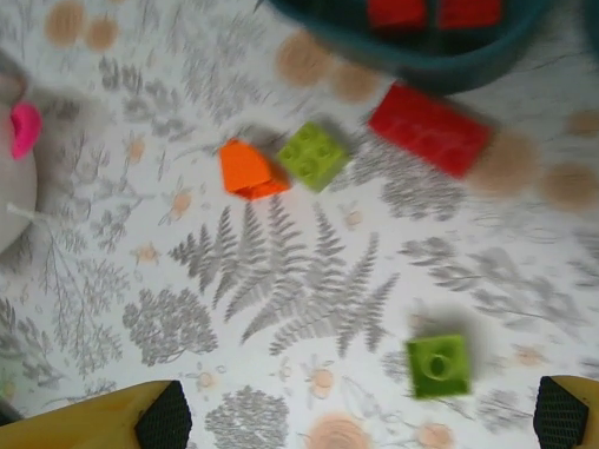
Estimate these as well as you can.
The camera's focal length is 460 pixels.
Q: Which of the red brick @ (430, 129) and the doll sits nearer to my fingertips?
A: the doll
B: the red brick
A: B
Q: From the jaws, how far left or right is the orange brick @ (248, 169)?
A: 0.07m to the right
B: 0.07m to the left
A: B
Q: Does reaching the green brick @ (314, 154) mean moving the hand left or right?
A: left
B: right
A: A
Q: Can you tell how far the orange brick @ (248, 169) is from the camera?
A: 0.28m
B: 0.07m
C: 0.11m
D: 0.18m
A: A
